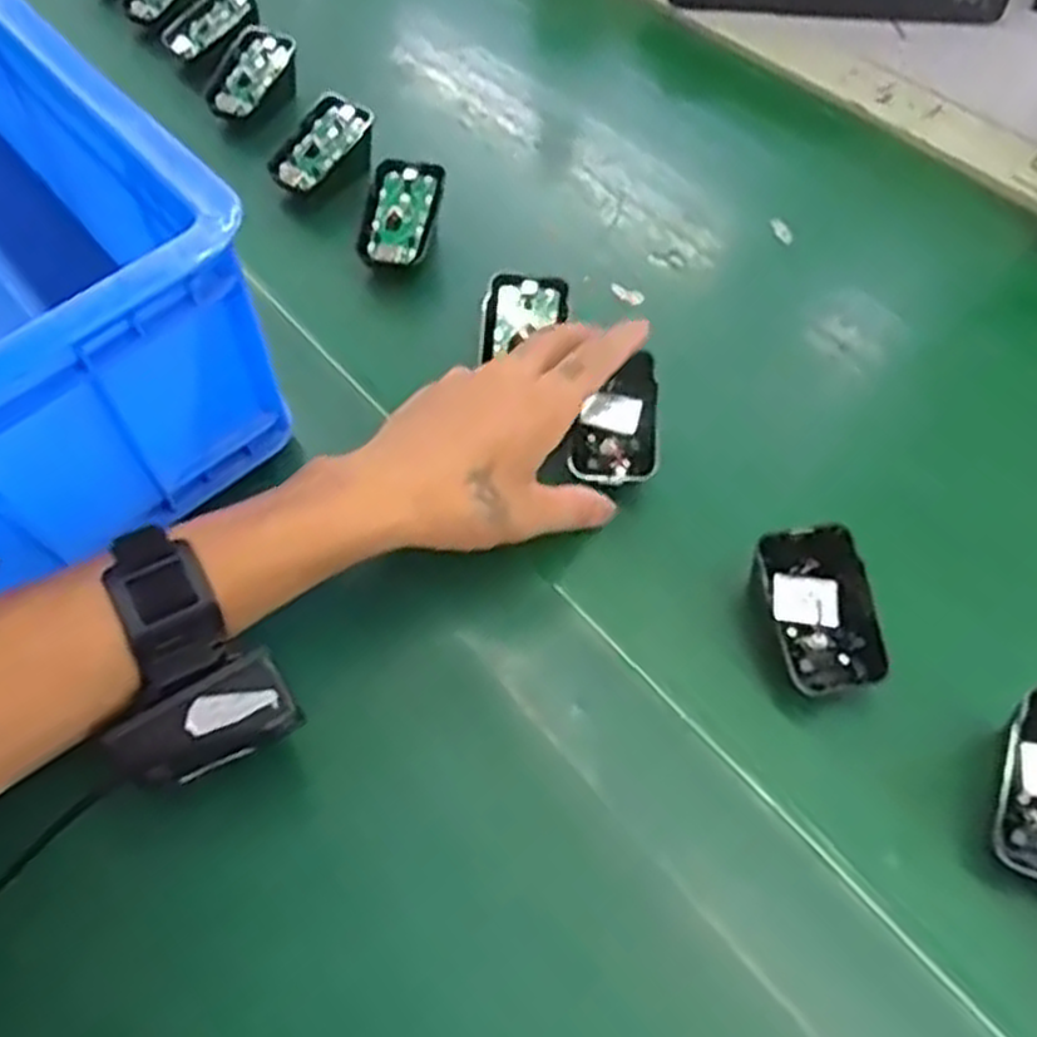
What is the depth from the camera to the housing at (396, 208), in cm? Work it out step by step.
Edge pixels: (414, 162), (387, 269)
Real size across the line of sight ~ 6.5 cm
Size in the image = sqrt((414 - 387)**2 + (269 - 162)**2) = 110 px
Focal length ~ 940 px
Depth = focal length * real size / size in the image = 940 * 6.5 / 110 = 55.5 cm
